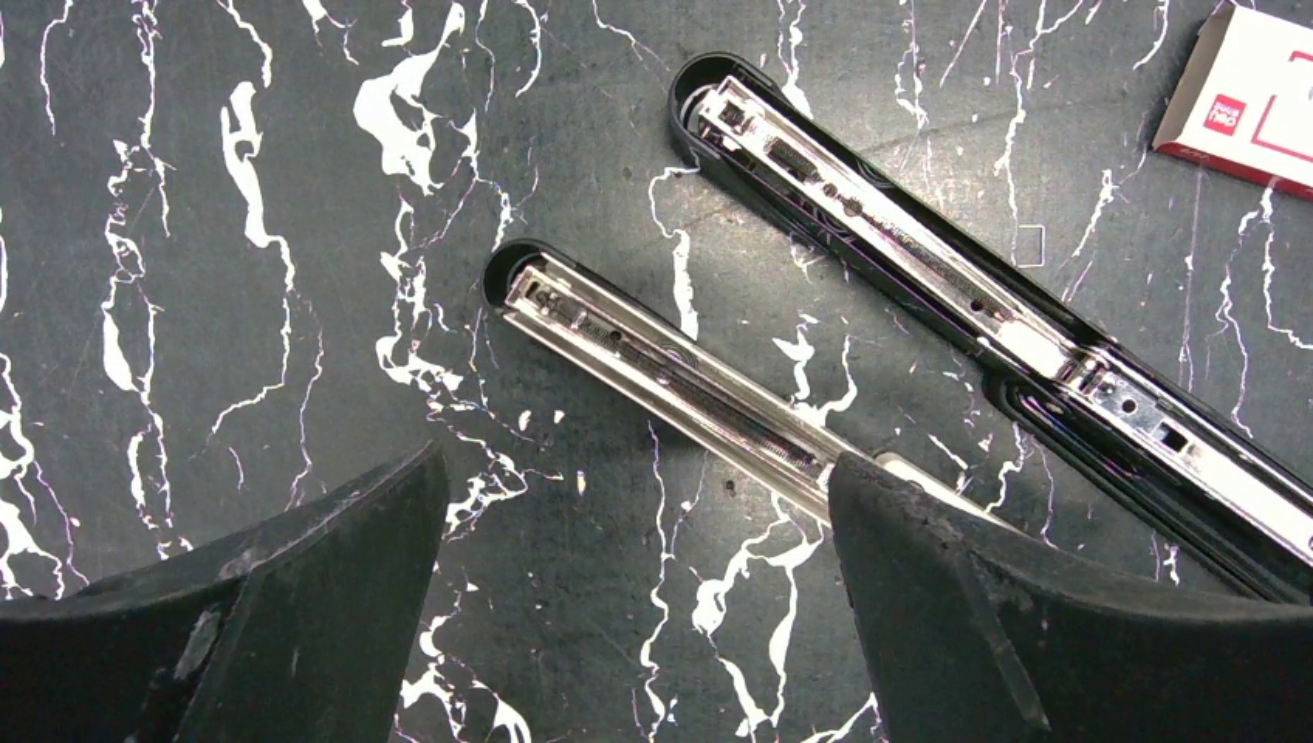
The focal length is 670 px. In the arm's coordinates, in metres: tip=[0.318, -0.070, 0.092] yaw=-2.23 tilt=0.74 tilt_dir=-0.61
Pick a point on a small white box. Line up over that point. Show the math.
Small white box: at (1237, 119)
Spot straight below the gripper: (643, 411)
Error right in the image: about 0.172 m
Error up in the image: about 0.087 m
Image right, in the arm's axes = (cos(yaw), sin(yaw)) = (cos(-2.23), sin(-2.23)) = (-0.612, -0.790)
Image up, in the arm's axes = (-sin(yaw), cos(yaw)) = (0.790, -0.612)
Move = error right * image right + error up * image up = 0.172 * (-0.612, -0.790) + 0.087 * (0.790, -0.612) = (-0.037, -0.189) m
Target = tip + move = (0.318, -0.070) + (-0.037, -0.189) = (0.281, -0.259) m
Length of the move = sqrt((-0.037)^2 + (-0.189)^2) = 0.193 m
Lined up before the move (within 0.02 m)? 0.193 >= 0.02, so no
